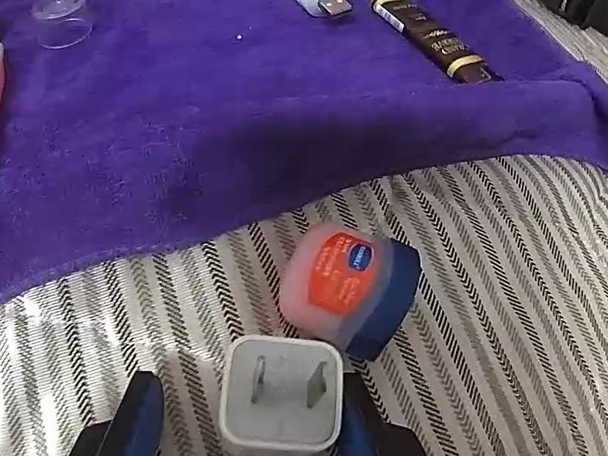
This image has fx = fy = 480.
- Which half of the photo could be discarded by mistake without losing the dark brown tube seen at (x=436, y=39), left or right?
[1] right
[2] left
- [2]
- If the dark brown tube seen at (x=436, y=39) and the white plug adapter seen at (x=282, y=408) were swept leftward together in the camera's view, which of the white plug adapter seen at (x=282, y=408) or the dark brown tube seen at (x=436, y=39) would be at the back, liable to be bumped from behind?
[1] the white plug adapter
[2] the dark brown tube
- [2]
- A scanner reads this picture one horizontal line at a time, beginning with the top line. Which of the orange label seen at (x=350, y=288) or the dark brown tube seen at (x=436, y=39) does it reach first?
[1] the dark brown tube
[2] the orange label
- [1]
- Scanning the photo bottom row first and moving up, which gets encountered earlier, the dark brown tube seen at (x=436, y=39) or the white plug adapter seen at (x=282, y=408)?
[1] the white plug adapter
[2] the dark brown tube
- [1]
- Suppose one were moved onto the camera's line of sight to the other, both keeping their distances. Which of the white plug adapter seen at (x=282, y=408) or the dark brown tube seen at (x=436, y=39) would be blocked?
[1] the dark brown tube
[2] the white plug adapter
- [1]
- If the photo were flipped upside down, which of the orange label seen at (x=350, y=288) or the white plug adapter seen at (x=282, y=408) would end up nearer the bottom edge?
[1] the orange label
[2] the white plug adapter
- [1]
